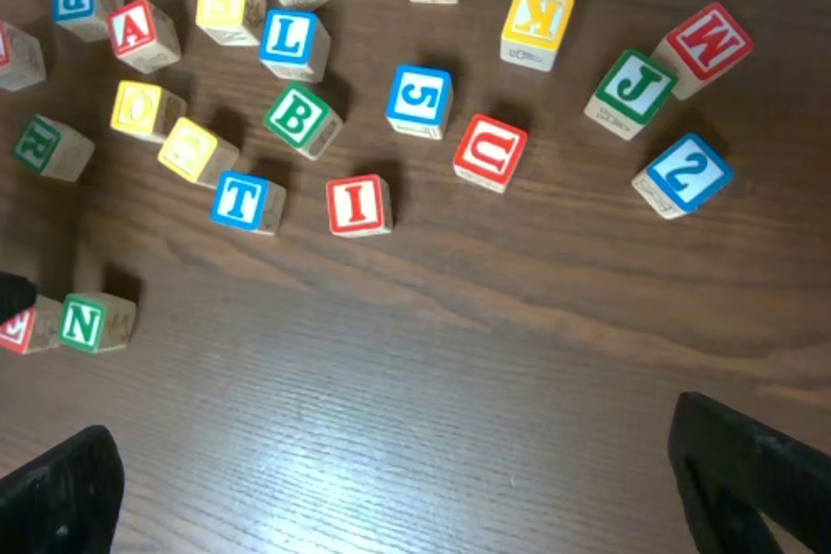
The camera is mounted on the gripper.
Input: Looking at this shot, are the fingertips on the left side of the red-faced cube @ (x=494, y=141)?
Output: yes
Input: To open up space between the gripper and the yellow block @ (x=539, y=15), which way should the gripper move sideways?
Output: left
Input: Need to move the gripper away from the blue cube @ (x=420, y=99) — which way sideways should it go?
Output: left
